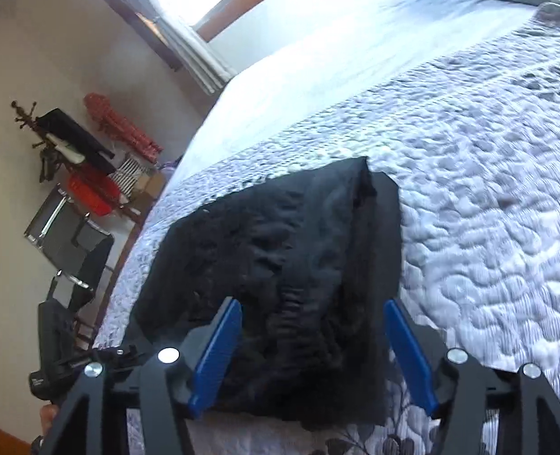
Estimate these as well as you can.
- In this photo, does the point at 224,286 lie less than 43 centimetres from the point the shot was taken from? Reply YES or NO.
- YES
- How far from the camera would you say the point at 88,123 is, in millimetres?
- 1938 millimetres
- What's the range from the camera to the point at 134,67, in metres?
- 1.817 metres
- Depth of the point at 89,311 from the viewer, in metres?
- 1.722 metres
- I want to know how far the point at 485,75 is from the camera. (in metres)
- 0.282 metres
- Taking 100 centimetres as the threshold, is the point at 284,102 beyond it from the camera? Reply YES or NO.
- NO
